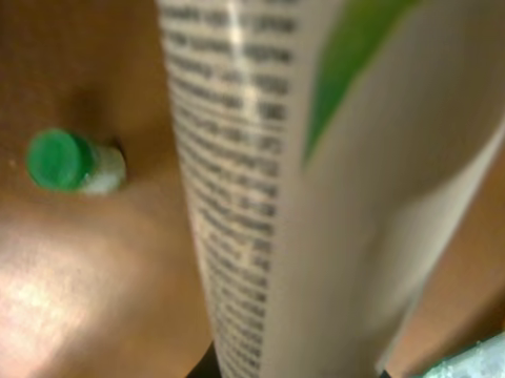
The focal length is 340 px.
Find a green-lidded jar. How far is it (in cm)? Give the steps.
Pixel: (76, 166)
Opposite edges: (73, 191), (80, 136)
Span in the image = √((80 - 73)² + (191 - 136)²) = 55 px
Real span ≈ 6.2 cm
Distance from the camera = focal length · real span / span in the image = 340 · 6.2 / 55 = 38.3 cm
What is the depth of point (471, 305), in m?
0.365
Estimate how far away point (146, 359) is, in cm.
41.6
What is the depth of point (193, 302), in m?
0.415
